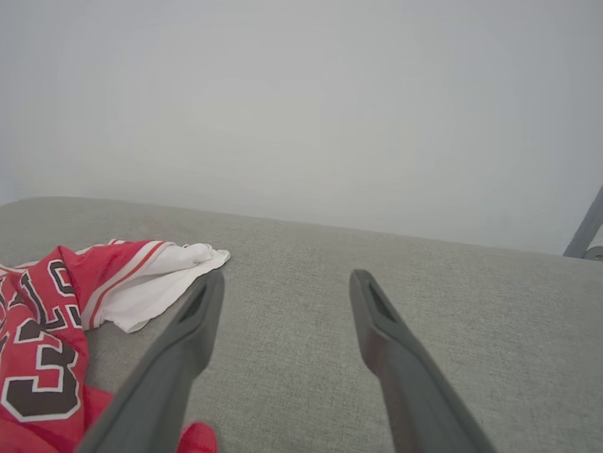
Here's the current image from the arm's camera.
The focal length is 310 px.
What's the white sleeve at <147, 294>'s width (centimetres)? 4.3
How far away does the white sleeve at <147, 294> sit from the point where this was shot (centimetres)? 30.4
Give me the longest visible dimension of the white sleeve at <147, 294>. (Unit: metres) 0.118
